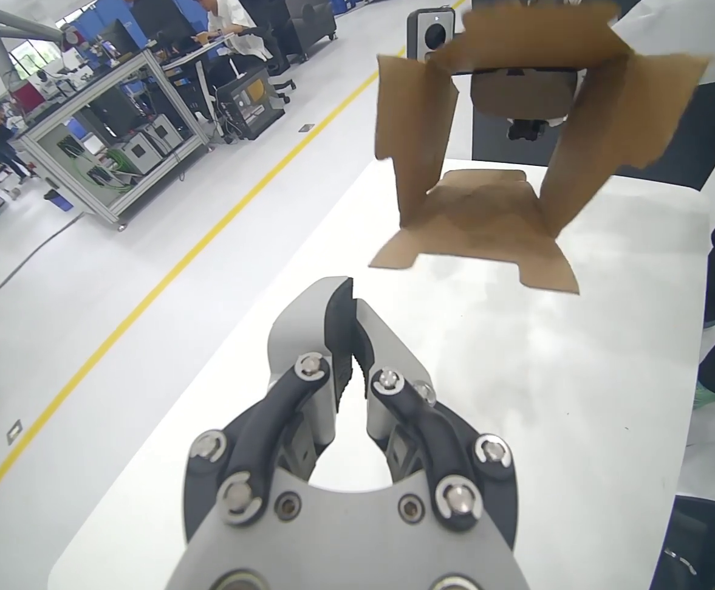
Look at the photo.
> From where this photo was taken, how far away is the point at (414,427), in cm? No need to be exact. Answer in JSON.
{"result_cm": 8}
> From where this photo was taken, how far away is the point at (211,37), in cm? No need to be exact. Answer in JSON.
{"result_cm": 238}
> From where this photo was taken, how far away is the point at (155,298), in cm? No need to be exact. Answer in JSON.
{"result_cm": 173}
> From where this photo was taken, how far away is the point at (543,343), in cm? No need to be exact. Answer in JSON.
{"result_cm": 36}
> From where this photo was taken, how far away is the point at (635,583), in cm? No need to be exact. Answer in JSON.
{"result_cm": 21}
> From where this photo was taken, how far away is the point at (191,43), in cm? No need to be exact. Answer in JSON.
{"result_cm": 224}
